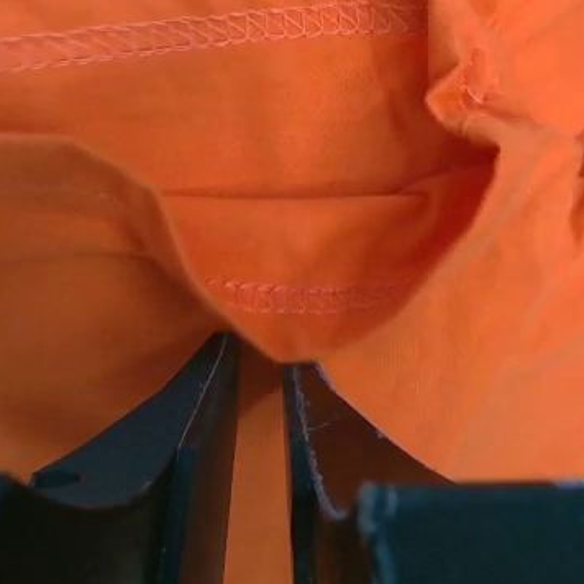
**Question:** Going 0.06 m along the direction the fingers point: short of the orange cloth near 442,120 still? (Y/N)
**Answer:** N.

**Question:** Exercise: find the lateral displacement from the fingertips to the orange cloth near 442,120.
**Answer:** Right by 0.041 m.

